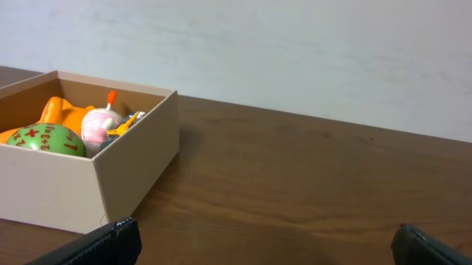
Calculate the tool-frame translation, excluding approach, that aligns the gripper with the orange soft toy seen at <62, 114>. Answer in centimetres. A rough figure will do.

The gripper should go 27 centimetres left and 4 centimetres down.

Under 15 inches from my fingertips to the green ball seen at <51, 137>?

yes

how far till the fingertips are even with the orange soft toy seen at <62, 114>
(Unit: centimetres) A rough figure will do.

I'd say 27 centimetres.

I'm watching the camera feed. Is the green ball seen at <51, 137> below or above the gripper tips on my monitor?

In the frame, the green ball seen at <51, 137> is above the gripper tips.

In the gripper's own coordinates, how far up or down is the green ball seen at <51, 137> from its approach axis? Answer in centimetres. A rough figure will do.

For the arm to point straight at the green ball seen at <51, 137>, its up/down shift in gripper coordinates is 3 centimetres down.

